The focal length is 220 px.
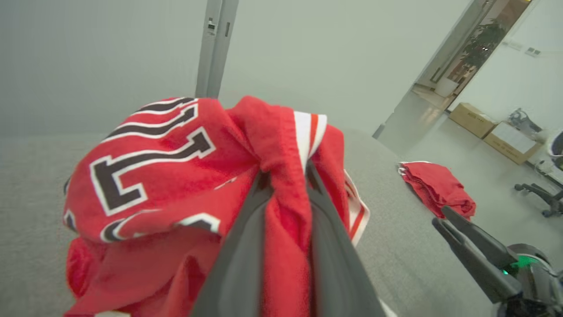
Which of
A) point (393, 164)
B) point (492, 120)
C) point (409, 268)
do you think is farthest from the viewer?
point (492, 120)

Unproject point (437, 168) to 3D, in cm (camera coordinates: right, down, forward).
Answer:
(36.6, 3.9, 49.2)

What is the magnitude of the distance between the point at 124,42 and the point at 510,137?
3.689 metres

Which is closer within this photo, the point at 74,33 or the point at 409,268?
the point at 409,268

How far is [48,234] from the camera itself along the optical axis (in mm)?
170

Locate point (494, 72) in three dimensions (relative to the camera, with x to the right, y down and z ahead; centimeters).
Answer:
(288.6, -107.9, 274.0)

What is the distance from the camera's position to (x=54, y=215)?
183mm

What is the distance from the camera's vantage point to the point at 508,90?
2637 mm

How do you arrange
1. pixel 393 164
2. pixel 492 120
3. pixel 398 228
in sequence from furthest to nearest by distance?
pixel 492 120, pixel 393 164, pixel 398 228

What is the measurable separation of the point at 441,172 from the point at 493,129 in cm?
313.3

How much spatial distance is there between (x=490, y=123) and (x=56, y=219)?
3764 mm

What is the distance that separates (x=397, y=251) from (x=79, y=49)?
2.209 ft

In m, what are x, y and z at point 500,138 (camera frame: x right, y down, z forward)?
(2.713, -0.176, 2.524)

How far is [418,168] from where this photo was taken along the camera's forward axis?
0.494 meters

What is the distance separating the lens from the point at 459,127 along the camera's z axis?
291.9 centimetres

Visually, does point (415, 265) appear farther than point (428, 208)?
No

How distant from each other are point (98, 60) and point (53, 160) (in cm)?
31.1

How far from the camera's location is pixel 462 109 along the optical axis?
9.340 ft

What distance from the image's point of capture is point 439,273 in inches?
12.10

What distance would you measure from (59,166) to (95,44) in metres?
0.320

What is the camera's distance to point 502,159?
2.407 m

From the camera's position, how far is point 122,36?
1.350 feet

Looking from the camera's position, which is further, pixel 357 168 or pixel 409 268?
pixel 357 168
